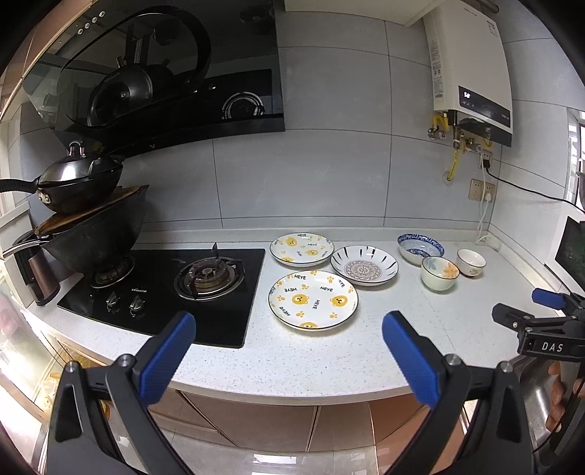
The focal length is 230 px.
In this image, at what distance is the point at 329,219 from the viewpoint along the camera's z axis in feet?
2.567

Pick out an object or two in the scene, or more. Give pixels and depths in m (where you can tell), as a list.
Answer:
- water heater (472, 69)
- black gas hob (172, 289): 0.562 m
- smaller bear-print plate (302, 249): 0.750 m
- flower-print bowl (440, 273)
- black-striped plate (364, 265): 0.651 m
- blue-patterned bowl (421, 249): 0.701 m

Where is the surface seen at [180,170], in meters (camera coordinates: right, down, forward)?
(-0.394, -0.270, 0.708)

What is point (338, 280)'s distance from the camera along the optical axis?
0.557 meters

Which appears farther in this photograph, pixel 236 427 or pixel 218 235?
pixel 218 235

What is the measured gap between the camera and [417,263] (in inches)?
25.12

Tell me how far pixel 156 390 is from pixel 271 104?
0.650m

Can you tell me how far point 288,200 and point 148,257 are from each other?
561 mm

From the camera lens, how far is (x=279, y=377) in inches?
13.56

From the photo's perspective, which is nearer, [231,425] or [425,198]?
[231,425]

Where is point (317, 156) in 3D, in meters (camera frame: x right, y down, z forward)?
(0.087, -0.288, 0.684)

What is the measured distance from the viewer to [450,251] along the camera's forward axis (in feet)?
2.341

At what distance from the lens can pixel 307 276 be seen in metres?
0.581

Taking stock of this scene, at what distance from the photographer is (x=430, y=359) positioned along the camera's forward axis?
66mm

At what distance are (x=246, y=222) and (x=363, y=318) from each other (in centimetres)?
52.4

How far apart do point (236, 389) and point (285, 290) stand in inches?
10.74

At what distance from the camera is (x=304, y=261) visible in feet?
2.219
